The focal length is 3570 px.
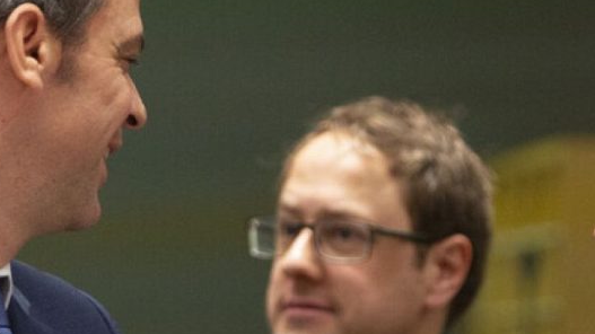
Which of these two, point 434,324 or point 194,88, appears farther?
point 194,88

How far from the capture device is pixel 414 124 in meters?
7.70

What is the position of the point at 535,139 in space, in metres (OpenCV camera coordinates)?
(1.19, -0.14, 17.77)

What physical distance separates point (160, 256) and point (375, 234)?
9.75 metres

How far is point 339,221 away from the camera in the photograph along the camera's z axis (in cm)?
726

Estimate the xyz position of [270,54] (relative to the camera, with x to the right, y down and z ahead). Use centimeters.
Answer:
(-13, -54, 1717)

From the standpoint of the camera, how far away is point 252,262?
17308mm

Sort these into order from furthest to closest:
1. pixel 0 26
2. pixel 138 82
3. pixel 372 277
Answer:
pixel 138 82
pixel 372 277
pixel 0 26

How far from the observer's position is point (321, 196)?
24.0ft

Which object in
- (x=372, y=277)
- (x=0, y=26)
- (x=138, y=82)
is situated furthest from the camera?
(x=138, y=82)

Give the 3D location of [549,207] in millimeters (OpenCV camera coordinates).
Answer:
(972, 155, 13759)

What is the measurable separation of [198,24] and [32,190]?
471 inches

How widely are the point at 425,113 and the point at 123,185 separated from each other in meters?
9.02

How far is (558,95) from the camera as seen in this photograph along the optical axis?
57.7ft

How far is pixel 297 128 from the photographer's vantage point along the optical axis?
56.5ft

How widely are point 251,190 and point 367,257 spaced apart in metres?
10.1

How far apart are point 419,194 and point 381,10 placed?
33.0ft

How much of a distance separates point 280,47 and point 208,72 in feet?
2.04

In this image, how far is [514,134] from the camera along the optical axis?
1771 cm

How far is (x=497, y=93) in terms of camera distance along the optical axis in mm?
17575

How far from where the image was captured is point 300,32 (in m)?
17.2

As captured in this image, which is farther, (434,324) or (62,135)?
(434,324)

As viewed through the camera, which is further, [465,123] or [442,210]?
[465,123]
